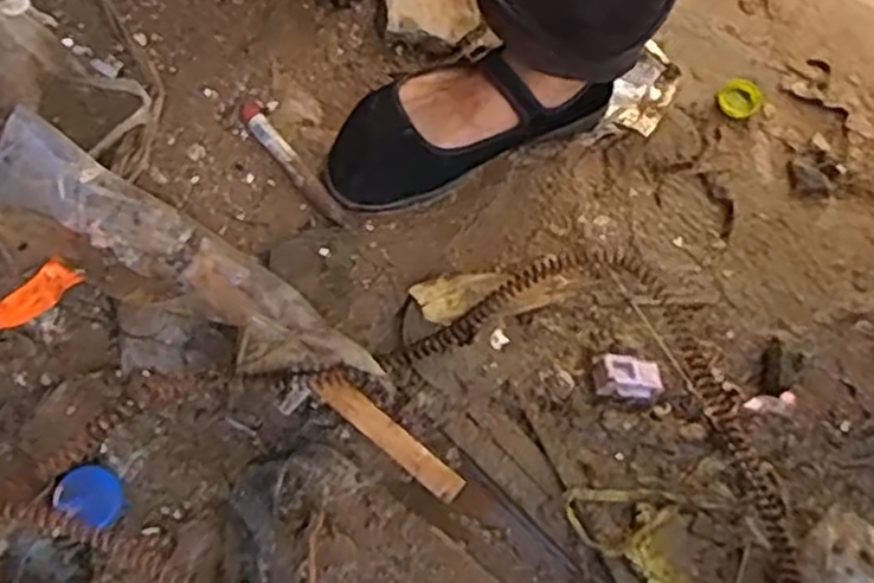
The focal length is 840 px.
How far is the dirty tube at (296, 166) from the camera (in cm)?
62.1
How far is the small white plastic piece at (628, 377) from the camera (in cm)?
57.6
